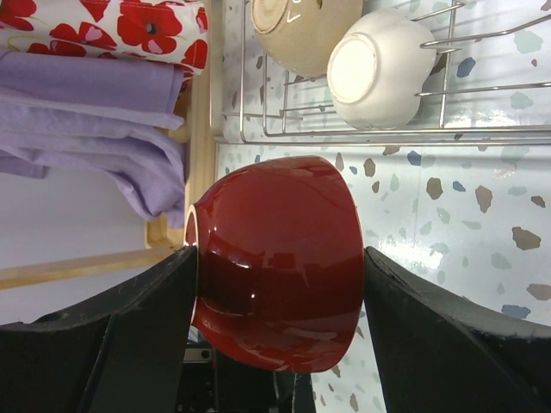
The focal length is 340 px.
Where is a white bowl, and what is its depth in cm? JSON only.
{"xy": [380, 66], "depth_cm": 25.0}
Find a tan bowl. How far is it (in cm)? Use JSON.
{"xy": [299, 32], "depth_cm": 30.1}
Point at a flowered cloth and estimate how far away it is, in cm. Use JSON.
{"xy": [157, 30], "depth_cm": 32.9}
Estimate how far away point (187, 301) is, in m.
0.128
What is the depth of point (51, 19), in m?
0.295
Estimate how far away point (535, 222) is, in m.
0.239
